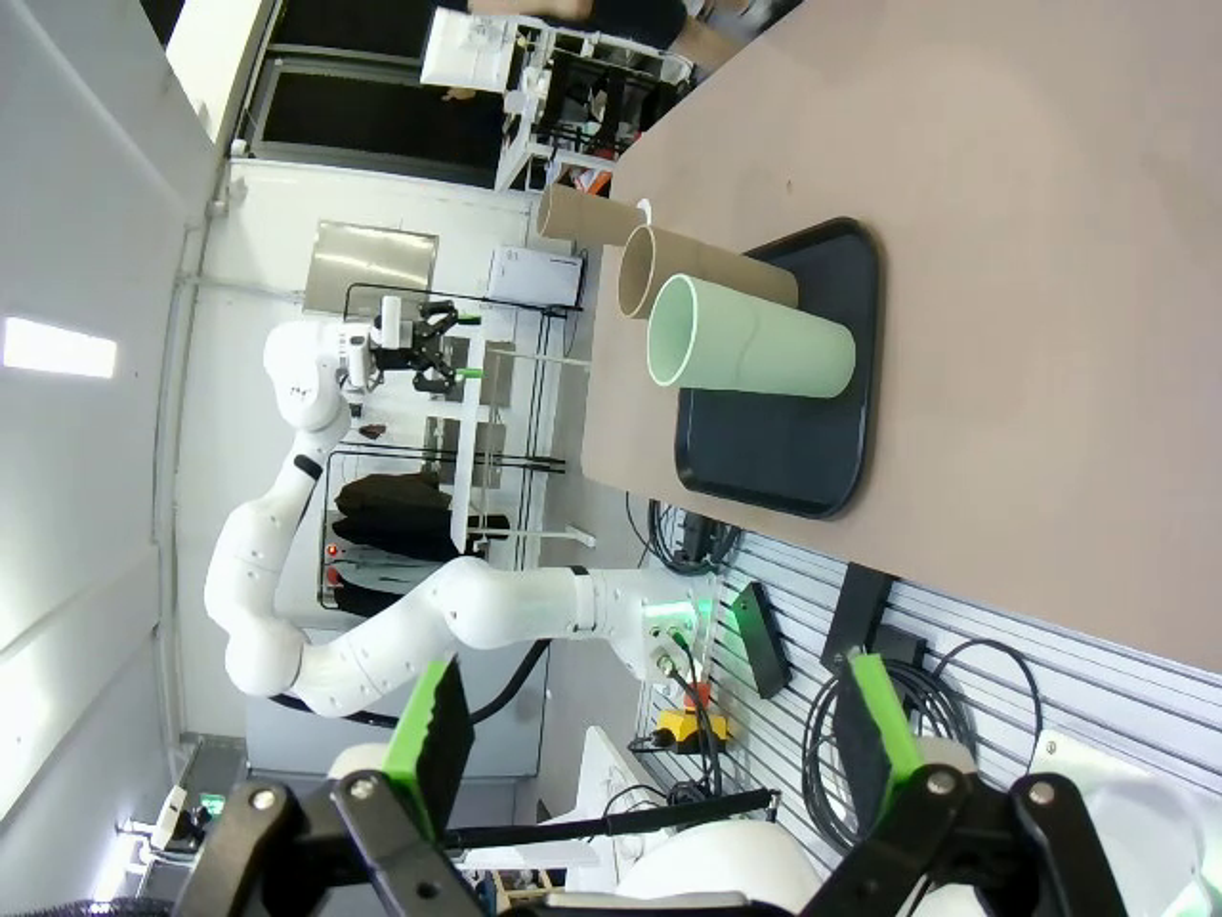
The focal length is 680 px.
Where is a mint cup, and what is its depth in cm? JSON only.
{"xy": [722, 339], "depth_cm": 48.4}
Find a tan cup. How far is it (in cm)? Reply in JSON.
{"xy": [655, 253], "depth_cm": 55.6}
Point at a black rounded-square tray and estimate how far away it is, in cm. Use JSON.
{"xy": [787, 453], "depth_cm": 62.8}
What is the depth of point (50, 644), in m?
2.108
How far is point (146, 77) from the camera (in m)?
2.215
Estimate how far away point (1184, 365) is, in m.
0.270
